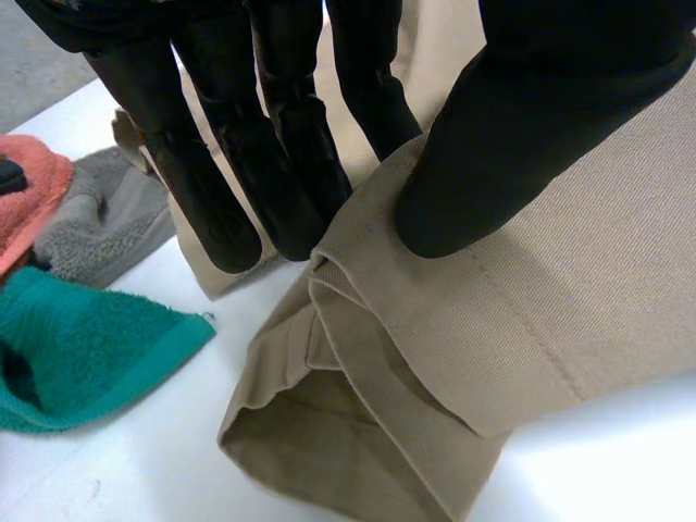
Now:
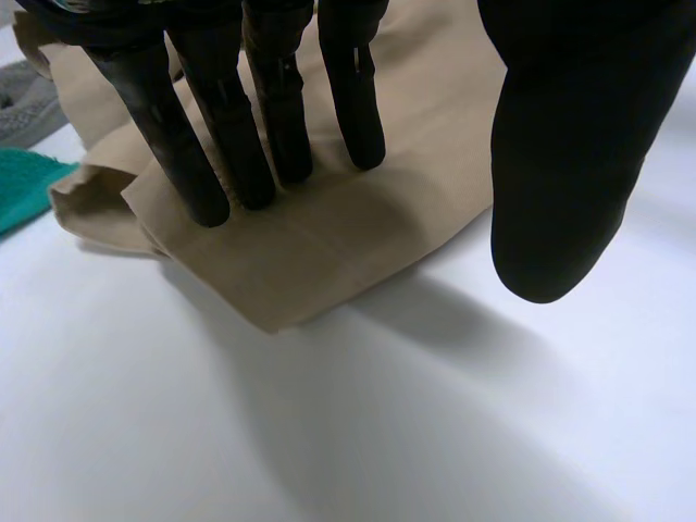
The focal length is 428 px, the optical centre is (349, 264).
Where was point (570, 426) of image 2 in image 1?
out of view
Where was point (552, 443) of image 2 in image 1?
out of view
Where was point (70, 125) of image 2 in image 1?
[173, 243]
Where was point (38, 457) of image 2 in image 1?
out of view
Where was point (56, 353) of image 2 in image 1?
out of view
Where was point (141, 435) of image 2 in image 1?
out of view
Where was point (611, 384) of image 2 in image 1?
out of view
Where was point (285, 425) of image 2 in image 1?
out of view
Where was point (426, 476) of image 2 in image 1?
out of view
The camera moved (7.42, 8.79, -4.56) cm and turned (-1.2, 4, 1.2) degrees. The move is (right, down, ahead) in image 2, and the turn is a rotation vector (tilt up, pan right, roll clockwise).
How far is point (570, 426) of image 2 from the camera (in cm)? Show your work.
Match in image 1: out of view, so can't triangulate
Estimated depth ≈ 13.6 cm
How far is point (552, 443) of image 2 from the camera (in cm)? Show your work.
Match in image 1: out of view, so can't triangulate
Estimated depth ≈ 13.4 cm
